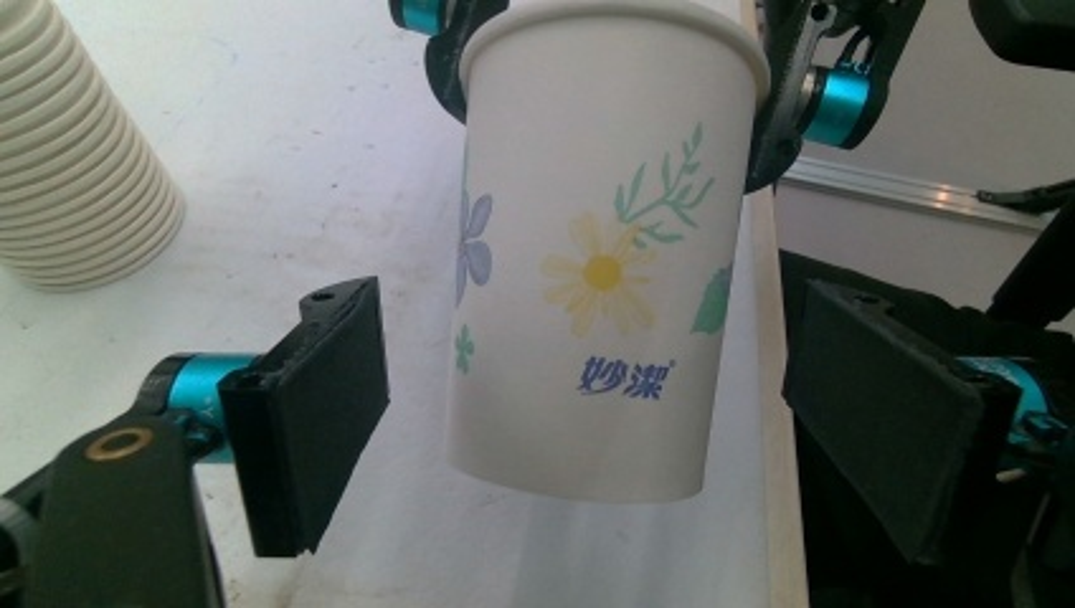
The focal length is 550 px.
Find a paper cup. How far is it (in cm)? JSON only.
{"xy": [617, 87], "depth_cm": 8.9}
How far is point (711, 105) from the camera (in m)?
0.093
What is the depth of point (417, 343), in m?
0.215
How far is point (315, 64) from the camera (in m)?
0.328
